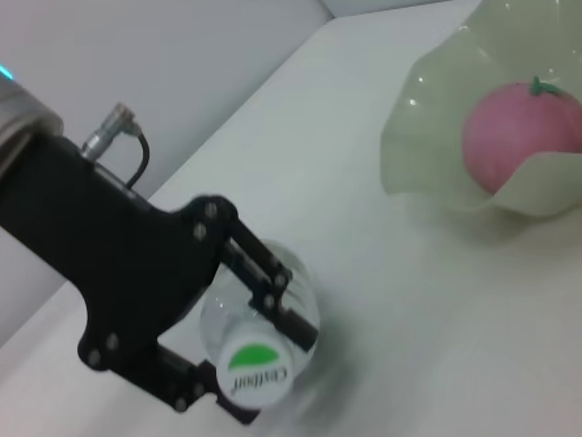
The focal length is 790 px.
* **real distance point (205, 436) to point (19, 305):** 45.7cm
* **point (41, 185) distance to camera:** 33.7cm
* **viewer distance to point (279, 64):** 90.1cm
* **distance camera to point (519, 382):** 34.0cm
